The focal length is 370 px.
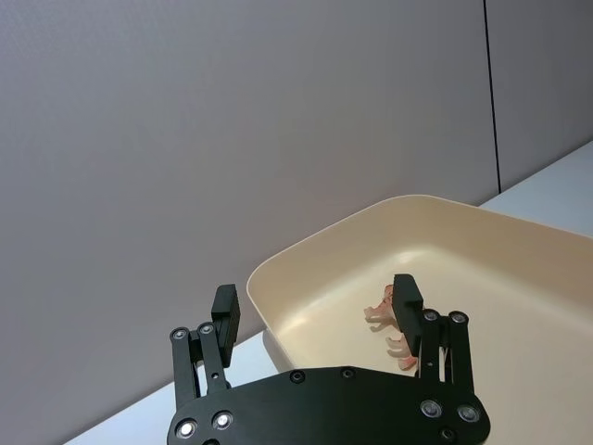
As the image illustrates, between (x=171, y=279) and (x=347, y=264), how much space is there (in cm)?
20.0

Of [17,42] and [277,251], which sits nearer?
[17,42]

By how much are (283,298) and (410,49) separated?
331mm

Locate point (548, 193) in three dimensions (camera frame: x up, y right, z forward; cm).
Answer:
(3.4, 36.4, 52.5)

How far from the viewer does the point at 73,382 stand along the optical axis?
13.01 inches

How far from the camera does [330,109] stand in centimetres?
40.2

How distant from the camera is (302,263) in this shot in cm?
41.2

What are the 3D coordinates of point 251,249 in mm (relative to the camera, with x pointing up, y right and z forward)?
(-35, -50, 391)

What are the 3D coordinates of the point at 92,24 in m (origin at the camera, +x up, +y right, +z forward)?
(0.154, -0.165, 0.289)

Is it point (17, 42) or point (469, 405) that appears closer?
point (469, 405)

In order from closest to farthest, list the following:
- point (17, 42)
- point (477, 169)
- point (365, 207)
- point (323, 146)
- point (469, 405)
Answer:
point (469, 405), point (17, 42), point (323, 146), point (365, 207), point (477, 169)

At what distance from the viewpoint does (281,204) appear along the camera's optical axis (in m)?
0.397

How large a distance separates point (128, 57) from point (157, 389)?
0.319 meters

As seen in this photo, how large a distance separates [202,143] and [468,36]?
1.249ft

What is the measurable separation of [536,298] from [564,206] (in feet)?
0.744

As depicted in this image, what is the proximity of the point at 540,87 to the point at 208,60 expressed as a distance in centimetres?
51.0

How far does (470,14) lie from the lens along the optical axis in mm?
472

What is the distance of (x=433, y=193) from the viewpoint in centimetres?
49.9

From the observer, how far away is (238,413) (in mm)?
111

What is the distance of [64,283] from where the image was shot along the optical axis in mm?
313

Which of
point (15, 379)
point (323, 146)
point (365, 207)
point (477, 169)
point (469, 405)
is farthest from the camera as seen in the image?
point (477, 169)

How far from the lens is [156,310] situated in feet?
1.165

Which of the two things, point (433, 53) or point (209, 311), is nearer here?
point (209, 311)
